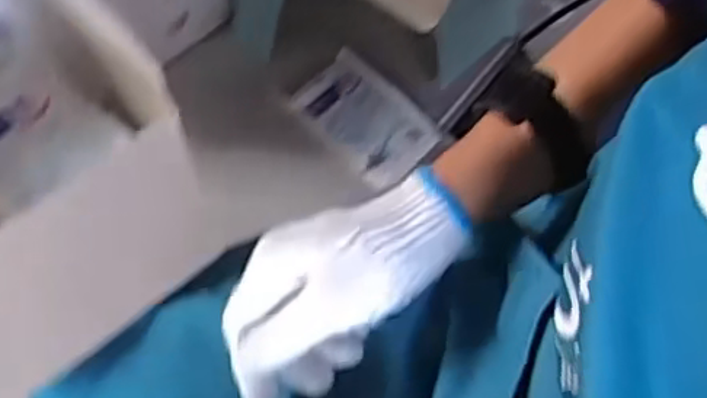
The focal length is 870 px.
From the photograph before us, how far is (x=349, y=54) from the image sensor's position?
4.081 ft

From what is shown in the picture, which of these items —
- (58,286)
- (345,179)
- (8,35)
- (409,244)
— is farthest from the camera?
(345,179)

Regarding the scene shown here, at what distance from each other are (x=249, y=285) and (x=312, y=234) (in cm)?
4.6

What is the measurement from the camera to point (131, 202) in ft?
1.952

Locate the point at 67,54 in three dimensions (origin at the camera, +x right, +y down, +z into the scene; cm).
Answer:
(-26.3, -13.3, 78.8)

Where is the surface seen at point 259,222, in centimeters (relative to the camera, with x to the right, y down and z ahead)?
(-12.1, 3.1, 111.0)

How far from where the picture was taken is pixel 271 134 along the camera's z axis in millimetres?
1190

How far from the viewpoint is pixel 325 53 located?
1258 millimetres

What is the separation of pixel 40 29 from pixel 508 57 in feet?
1.540

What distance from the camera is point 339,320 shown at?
0.467 m

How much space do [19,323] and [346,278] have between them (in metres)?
0.235

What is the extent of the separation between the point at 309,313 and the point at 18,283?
0.700 feet

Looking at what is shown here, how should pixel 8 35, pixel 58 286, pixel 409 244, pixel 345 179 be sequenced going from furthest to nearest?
pixel 345 179, pixel 8 35, pixel 58 286, pixel 409 244

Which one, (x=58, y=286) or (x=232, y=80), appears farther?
(x=232, y=80)

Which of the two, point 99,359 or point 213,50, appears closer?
point 99,359

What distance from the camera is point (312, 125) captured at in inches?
47.52

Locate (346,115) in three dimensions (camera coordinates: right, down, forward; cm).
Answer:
(-0.9, -11.7, 121.3)

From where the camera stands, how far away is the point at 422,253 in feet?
1.540

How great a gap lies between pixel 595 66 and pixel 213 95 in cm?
84.5

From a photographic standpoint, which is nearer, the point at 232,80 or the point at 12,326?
the point at 12,326

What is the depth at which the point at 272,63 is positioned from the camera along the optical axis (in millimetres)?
1250

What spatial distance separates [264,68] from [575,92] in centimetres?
81.9

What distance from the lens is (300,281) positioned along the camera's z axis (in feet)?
1.546
